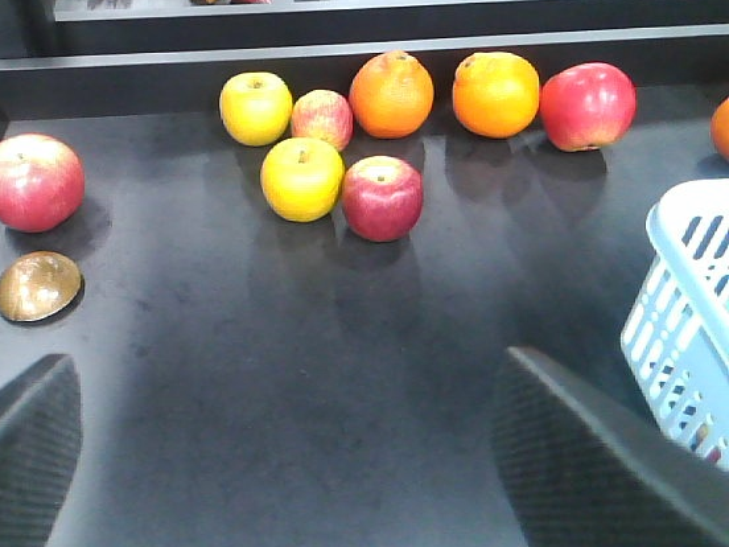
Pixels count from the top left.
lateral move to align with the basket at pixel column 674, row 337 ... Right: 10.2 in
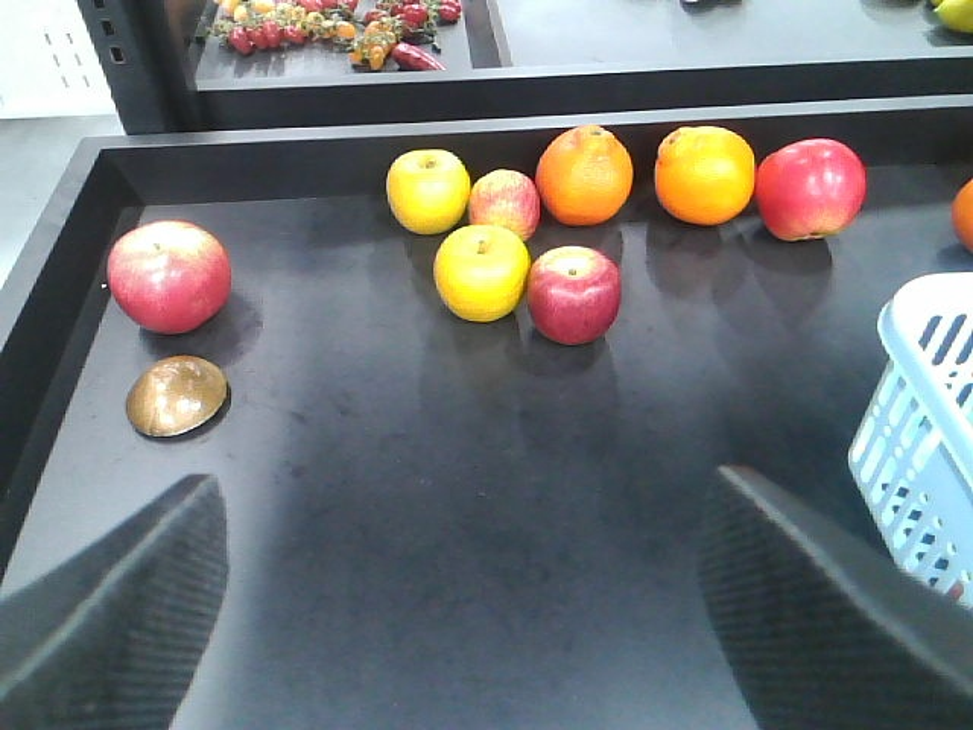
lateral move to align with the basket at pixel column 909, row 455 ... Right: 10.2 in
